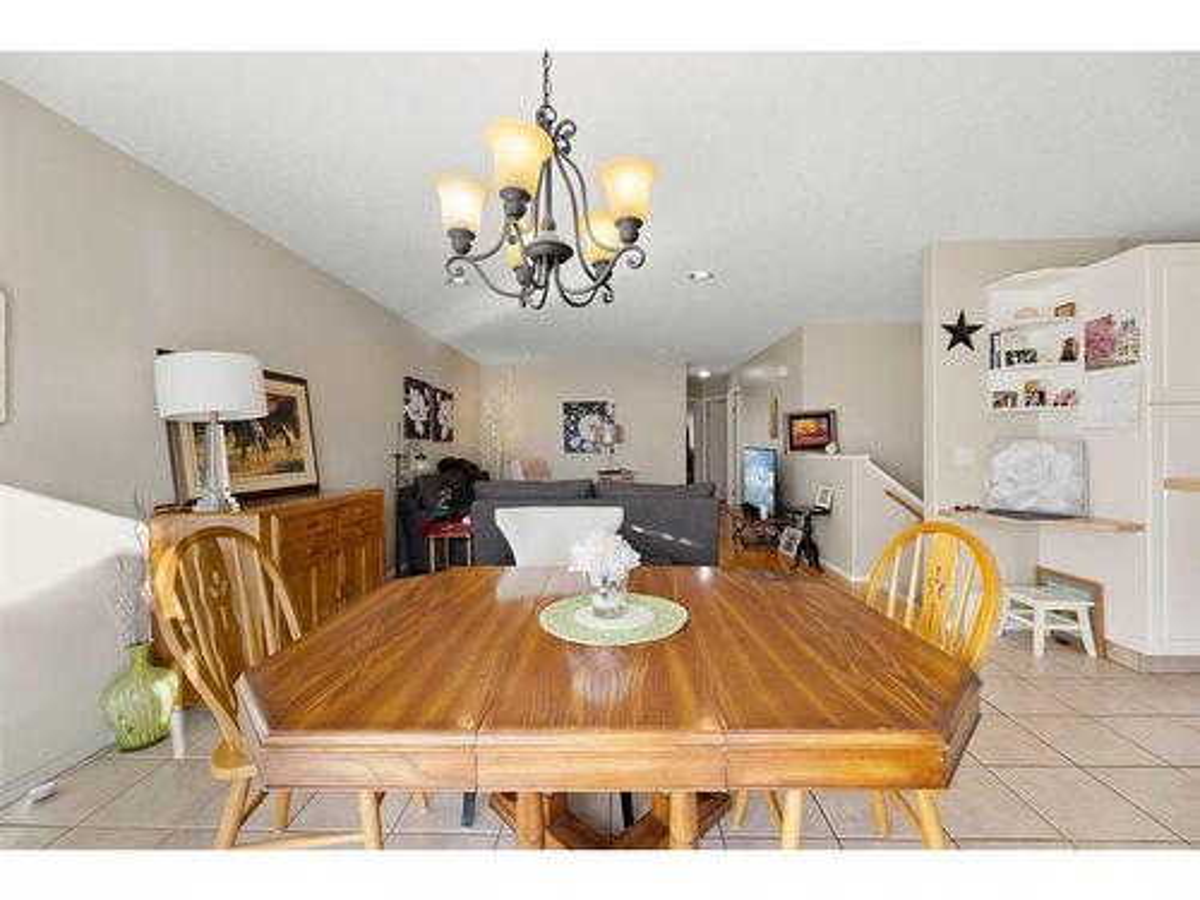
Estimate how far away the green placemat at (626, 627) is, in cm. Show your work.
Edge pixels: (539, 623), (689, 618)
Real span ~ 35.5 cm
Span in the image = sqrt((689 - 539)**2 + (623 - 618)**2) = 150 px
Focal length ~ 500 px
Depth = focal length * real span / span in the image = 500 * 35.5 / 150 = 118.3 cm
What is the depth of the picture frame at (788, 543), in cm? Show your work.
Edge pixels: (793, 526), (785, 558)
Real span ~ 32.7 cm
Span in the image = sqrt((793 - 785)**2 + (558 - 526)**2) = 33 px
Depth = focal length * real span / span in the image = 500 * 32.7 / 33 = 495.5 cm
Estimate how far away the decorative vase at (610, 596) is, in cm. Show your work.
Edge pixels: (608, 575), (608, 618)
Real span ~ 10.6 cm
Span in the image = 618 - 575 = 43 px
Depth = focal length * real span / span in the image = 500 * 10.6 / 43 = 123.3 cm
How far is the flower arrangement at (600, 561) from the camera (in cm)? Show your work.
Edge pixels: (569, 558), (640, 558)
Real span ~ 17.4 cm
Span in the image = 640 - 569 = 71 px
Depth = focal length * real span / span in the image = 500 * 17.4 / 71 = 122.5 cm
